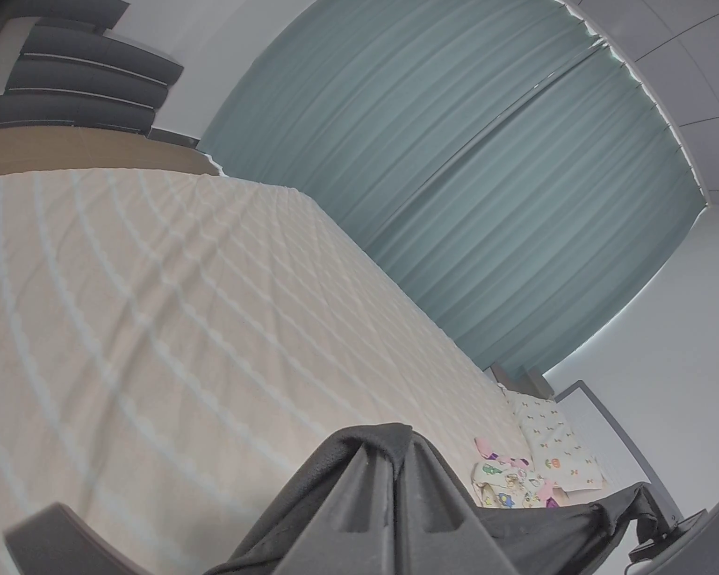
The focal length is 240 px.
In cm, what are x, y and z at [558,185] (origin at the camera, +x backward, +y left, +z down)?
(-119.7, -124.1, -69.7)

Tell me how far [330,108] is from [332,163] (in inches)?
15.79

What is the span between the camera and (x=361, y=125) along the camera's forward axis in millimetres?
1448

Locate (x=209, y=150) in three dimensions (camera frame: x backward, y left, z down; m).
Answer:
(-1.771, 1.273, -1.158)

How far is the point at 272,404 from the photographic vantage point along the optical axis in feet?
1.010

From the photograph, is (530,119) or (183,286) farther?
(530,119)

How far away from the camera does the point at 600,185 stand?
1.096m

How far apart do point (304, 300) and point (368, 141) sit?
1.341 metres

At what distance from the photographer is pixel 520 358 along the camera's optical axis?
1.546 m

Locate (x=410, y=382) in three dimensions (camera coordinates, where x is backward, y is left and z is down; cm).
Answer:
(-61.1, -13.4, 25.6)

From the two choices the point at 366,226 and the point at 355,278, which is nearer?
the point at 355,278

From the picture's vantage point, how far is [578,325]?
135.8cm

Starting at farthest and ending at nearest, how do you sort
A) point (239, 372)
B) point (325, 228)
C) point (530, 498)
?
point (325, 228) > point (530, 498) > point (239, 372)

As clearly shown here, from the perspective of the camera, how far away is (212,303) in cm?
36.1

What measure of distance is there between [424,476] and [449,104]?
1797mm

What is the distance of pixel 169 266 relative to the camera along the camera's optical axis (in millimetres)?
342

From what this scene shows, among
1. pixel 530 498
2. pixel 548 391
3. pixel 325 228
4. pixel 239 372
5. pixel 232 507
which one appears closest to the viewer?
pixel 232 507

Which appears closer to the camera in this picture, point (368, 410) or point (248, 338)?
point (248, 338)

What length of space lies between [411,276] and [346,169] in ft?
2.716

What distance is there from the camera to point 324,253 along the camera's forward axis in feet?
2.829

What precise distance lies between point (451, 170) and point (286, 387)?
1.504 m

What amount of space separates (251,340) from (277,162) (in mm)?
1671

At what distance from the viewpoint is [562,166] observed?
3.806 ft
